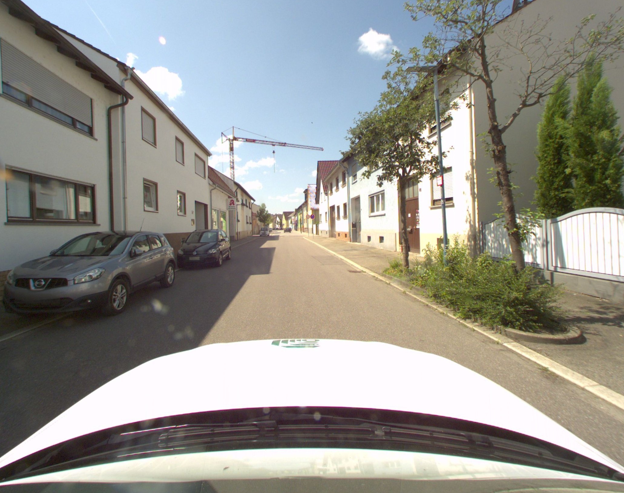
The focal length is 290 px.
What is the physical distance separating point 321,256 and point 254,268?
194 inches

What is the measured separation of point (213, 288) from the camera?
760 cm

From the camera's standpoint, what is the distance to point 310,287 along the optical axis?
750cm

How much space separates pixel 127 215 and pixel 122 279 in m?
5.81

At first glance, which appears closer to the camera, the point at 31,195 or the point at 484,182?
the point at 31,195

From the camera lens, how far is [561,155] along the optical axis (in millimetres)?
7673

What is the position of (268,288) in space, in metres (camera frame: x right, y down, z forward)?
(-1.11, 1.03, 7.40)

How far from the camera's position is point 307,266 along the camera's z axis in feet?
37.4

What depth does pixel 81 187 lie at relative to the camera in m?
9.04

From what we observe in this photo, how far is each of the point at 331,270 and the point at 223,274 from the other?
12.2 feet

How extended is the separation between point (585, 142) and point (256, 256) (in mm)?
12899

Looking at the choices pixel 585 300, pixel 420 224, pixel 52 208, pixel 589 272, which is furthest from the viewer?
pixel 420 224

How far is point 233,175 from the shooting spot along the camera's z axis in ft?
246

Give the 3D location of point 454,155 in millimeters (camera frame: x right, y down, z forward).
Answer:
(4662, -2976, 9919)

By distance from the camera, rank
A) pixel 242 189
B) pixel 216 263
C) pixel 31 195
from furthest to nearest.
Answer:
pixel 242 189
pixel 216 263
pixel 31 195

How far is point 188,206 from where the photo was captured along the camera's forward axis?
1755 centimetres

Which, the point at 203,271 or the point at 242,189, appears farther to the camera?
the point at 242,189

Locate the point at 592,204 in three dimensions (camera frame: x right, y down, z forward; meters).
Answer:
(5.96, -0.90, 6.71)

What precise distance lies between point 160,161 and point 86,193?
5.06 meters

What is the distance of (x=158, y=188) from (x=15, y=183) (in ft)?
21.9

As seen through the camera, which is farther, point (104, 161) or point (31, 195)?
point (104, 161)

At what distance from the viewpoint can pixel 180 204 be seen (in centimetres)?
1695

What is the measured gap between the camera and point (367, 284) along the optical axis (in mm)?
7798
